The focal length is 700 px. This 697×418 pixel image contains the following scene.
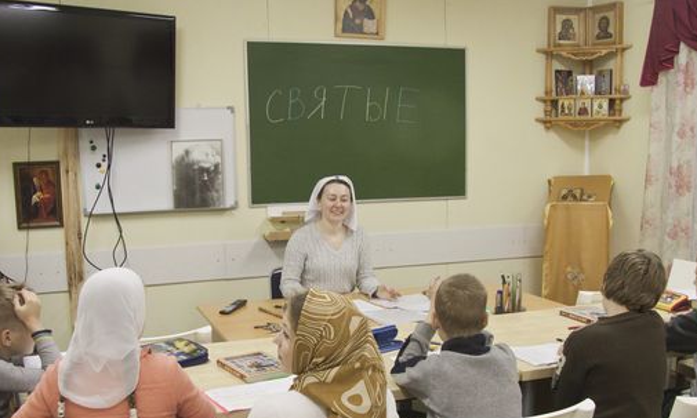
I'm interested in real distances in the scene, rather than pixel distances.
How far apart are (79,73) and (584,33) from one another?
3.62m

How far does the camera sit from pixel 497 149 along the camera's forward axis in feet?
17.5

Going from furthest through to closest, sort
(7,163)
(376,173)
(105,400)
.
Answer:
1. (376,173)
2. (7,163)
3. (105,400)

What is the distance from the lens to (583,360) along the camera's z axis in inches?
88.4

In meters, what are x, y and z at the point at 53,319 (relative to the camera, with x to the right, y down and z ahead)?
(-1.79, 0.67, 4.28)

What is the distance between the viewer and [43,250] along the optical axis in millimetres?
4218

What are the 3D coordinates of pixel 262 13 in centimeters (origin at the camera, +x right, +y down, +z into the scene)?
(-55, -126, 459)

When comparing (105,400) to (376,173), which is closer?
(105,400)

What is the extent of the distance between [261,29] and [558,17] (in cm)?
230

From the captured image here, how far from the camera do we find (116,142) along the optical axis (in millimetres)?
4304

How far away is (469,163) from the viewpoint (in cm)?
526

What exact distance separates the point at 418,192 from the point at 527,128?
106cm

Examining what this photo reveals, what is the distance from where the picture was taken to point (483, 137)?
208 inches

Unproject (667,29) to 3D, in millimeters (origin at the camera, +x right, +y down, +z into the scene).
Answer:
(2087, -1174, 4608)

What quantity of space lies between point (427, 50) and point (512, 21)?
0.76 meters

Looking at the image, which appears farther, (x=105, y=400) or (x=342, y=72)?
(x=342, y=72)

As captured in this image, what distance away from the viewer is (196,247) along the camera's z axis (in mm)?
4534

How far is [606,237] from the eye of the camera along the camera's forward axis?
16.4ft

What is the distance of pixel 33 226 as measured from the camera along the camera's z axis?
4.19m

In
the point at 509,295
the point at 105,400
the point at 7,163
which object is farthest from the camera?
the point at 7,163

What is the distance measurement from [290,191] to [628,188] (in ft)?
8.19

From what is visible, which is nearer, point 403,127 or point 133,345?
point 133,345

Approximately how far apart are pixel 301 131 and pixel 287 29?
669mm
